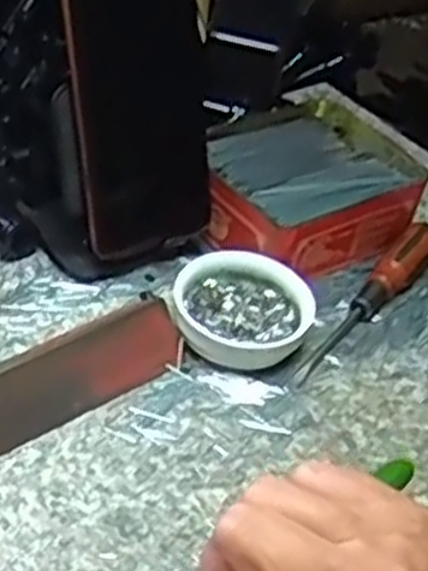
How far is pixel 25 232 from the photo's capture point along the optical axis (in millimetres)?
529

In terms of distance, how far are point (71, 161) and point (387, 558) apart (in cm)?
29.5

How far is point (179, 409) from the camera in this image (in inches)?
18.20

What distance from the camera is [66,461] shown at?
425 mm

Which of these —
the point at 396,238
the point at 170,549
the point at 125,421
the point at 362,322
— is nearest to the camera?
the point at 170,549

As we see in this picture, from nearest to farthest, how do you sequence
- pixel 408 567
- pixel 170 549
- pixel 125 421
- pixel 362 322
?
pixel 408 567 → pixel 170 549 → pixel 125 421 → pixel 362 322

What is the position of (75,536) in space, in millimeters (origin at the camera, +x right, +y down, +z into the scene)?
(-60, 109, 394)

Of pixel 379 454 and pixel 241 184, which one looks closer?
pixel 379 454

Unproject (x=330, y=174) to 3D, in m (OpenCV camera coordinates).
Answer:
(0.069, -0.066, 0.583)

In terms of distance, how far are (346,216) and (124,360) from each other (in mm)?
163

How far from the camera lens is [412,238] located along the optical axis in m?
0.57

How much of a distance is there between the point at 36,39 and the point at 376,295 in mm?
260

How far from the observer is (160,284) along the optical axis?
53.5 centimetres

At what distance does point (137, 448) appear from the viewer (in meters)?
0.44

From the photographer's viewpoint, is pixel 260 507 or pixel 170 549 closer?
pixel 260 507

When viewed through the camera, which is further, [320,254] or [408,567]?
[320,254]

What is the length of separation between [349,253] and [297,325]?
8.9cm

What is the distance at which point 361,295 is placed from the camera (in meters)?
0.54

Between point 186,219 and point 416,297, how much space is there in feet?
0.55

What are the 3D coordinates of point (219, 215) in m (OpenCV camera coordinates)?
(0.003, -0.040, 0.545)

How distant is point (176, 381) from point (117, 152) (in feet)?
0.66

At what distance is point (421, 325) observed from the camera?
0.54 meters

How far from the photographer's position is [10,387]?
42.5 cm
